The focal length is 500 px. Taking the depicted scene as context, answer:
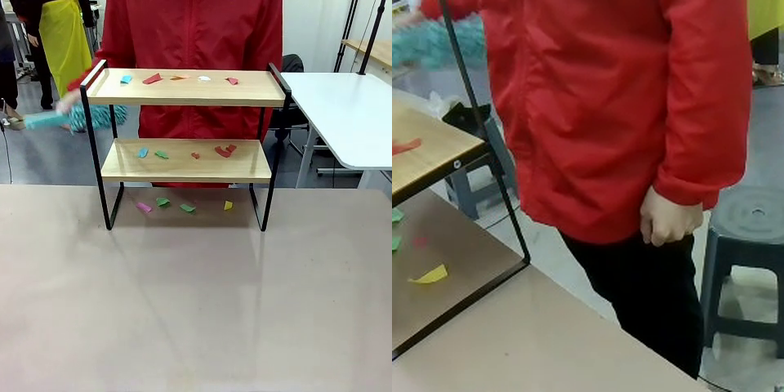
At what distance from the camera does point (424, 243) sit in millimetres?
654

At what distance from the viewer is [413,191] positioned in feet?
1.481

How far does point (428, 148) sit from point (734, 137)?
13.60 inches

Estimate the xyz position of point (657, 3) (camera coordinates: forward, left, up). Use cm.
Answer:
(55.0, -7.8, 22.7)

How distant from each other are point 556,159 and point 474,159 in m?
0.199

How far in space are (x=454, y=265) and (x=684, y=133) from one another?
1.048ft

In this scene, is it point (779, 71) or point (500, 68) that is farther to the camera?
point (779, 71)

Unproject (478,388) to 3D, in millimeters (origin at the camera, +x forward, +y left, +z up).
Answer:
(435, 106, -178)

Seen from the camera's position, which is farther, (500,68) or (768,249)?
(768,249)

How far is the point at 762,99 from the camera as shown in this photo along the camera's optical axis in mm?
2888

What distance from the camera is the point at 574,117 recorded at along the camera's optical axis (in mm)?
622

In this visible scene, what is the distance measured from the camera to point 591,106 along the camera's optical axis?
1.992ft

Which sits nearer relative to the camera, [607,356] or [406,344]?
[607,356]

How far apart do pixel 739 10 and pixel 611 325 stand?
364 millimetres

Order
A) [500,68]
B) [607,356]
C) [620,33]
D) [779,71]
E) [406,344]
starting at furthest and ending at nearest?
1. [779,71]
2. [500,68]
3. [620,33]
4. [406,344]
5. [607,356]

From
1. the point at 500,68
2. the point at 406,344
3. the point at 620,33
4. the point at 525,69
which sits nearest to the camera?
the point at 406,344

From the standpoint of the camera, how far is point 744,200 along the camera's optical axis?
1.365m

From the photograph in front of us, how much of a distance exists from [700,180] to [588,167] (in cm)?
14.7

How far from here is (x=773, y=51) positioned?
3.029 m

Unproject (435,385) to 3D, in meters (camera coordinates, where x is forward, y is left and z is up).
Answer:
(0.445, 0.152, -0.181)

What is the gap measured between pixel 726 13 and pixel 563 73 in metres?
0.210

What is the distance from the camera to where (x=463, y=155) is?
47.7 centimetres

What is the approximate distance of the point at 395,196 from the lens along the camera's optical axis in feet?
1.448
